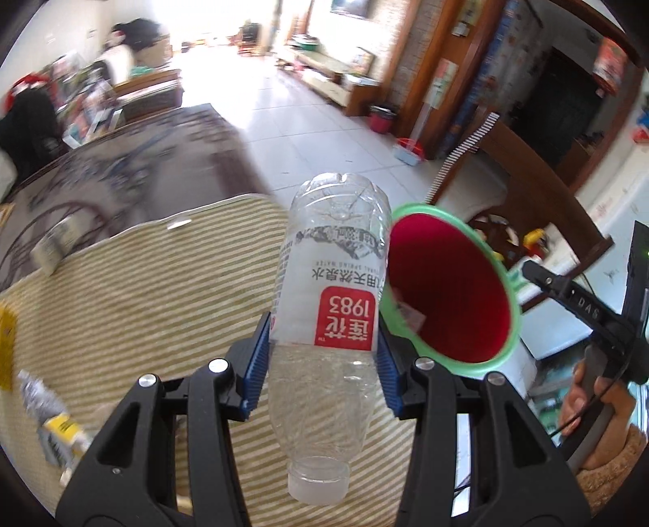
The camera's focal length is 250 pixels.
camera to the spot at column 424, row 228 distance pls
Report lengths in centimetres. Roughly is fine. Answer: It's about 36 cm away.
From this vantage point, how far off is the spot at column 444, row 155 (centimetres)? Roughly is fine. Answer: It's about 214 cm away.
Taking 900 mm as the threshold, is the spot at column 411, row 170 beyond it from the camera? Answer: yes
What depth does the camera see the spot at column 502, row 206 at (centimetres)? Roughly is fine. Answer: 44 cm from the camera.
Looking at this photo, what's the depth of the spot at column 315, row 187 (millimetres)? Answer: The spot at column 315, row 187 sits about 124 mm away.
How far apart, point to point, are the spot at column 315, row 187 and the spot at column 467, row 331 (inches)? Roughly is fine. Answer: I get 15 in.
